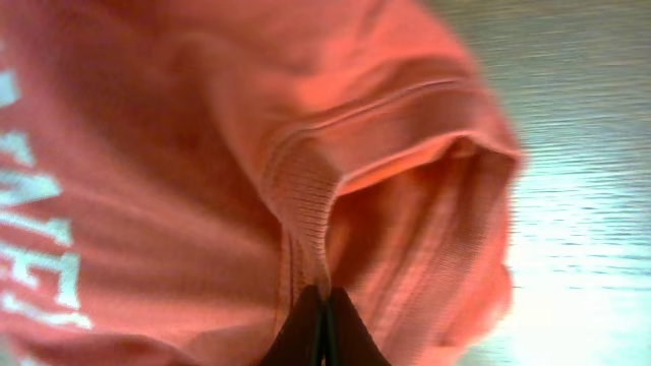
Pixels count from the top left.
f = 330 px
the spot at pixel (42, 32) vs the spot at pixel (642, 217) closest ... spot at pixel (42, 32)
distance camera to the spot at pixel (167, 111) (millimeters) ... 137
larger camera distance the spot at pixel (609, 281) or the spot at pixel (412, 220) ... spot at pixel (609, 281)
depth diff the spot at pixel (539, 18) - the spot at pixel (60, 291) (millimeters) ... -25
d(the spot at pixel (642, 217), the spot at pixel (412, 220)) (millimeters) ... 115
